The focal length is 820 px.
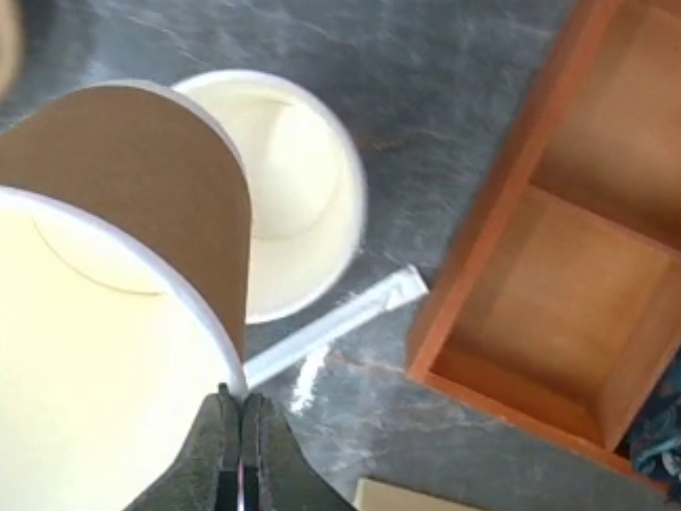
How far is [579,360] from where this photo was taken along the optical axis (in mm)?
385

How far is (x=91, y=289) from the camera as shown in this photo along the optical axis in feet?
0.70

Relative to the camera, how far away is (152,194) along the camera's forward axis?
14.4cm

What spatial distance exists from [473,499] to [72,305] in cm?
26.6

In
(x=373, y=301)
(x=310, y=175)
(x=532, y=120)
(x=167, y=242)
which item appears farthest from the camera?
(x=373, y=301)

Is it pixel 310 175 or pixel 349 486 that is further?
pixel 349 486

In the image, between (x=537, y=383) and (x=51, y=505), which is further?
(x=537, y=383)

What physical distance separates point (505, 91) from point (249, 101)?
0.11 metres

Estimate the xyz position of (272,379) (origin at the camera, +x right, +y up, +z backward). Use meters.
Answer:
(-0.034, -0.061, -0.398)

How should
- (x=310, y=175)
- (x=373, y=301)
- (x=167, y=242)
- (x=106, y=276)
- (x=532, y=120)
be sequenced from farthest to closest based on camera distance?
(x=373, y=301)
(x=310, y=175)
(x=532, y=120)
(x=106, y=276)
(x=167, y=242)

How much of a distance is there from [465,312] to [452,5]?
0.13 metres

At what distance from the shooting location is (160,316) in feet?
0.70

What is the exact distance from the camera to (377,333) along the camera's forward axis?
391 mm

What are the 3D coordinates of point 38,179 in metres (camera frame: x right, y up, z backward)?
(-0.048, 0.012, -0.129)

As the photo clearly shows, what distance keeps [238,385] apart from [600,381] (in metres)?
0.29

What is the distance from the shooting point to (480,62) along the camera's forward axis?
36.2cm

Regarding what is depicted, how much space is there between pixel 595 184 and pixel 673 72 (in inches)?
2.11

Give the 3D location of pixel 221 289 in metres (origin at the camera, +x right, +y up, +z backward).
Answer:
(-0.021, -0.006, -0.146)

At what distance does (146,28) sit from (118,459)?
0.794 feet

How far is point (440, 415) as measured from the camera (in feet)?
1.31

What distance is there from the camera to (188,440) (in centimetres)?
11.8

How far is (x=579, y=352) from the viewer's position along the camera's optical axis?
0.39m

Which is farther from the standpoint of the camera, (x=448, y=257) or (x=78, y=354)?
(x=448, y=257)
